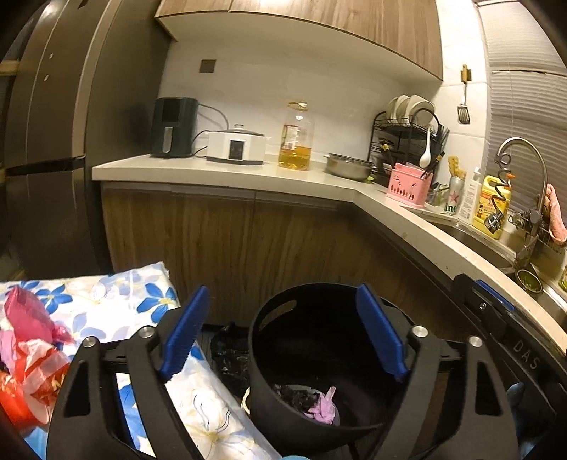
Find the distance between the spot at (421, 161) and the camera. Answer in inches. Approximately 32.0 inches
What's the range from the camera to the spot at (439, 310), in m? Approximately 0.332 meters
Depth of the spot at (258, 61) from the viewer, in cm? Approximately 94.7 centimeters
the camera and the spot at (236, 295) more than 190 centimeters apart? No
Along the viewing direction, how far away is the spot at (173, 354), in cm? Approximately 6.6 centimeters
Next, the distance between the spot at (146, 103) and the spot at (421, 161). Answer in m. Approximately 1.379 meters
